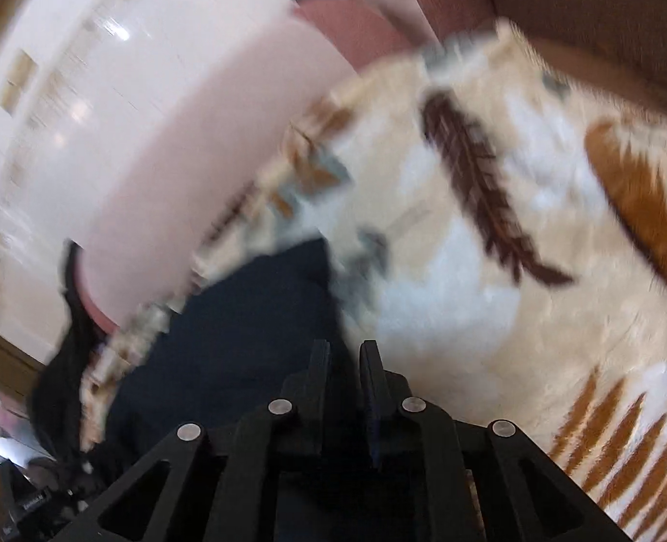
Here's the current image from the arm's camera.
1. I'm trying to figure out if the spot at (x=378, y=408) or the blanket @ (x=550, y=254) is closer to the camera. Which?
The spot at (x=378, y=408)
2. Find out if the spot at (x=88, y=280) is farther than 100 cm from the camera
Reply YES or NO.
NO
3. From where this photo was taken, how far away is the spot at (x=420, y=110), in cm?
22.6 cm
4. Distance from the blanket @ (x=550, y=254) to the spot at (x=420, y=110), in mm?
175 mm
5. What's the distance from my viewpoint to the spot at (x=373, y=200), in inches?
8.8 in
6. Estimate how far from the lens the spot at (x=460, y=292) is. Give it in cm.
14.0 cm
